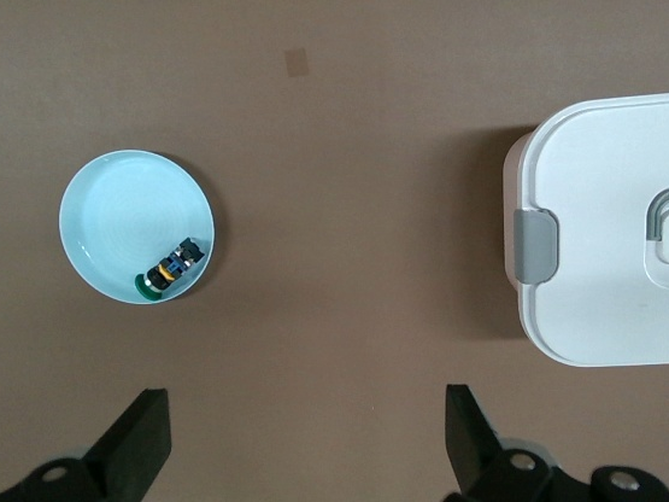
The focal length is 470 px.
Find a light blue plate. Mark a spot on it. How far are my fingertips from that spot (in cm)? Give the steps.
Where the fingertips would meet: at (310, 394), depth ≈ 16.4 cm
Light blue plate: at (131, 205), depth ≈ 56.4 cm
Ahead = object depth − fingertip depth = 56.4 − 16.4 = 40.0 cm
Right of the fingertips ≈ -24.2 cm
Down from the fingertips ≈ -7.7 cm
Straight-line distance = √(ahead² + right² + down²) = √(40.0² + (-24.2)² + (-7.7)²) = 47.4 cm
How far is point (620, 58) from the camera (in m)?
0.515
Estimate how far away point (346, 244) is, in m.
0.562
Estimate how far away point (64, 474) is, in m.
0.102
